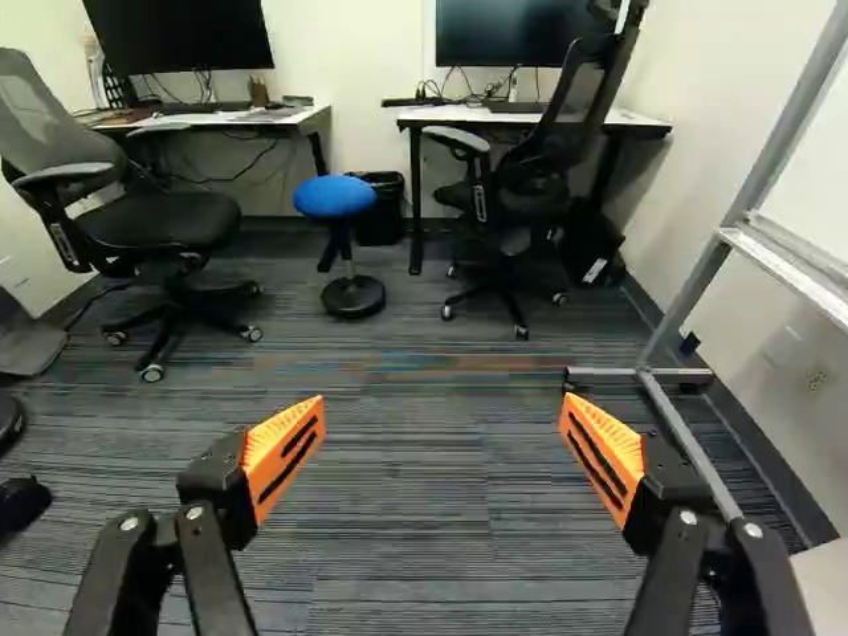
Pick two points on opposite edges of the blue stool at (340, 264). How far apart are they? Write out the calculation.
Actual size ≈ 60.4 cm
Opposite edges: (332, 175), (346, 317)
Size in pixels = sqrt((346 - 332)^2 + (317 - 175)^2) = 143 px
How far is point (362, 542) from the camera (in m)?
0.842
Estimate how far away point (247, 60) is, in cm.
143.7
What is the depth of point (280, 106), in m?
1.622
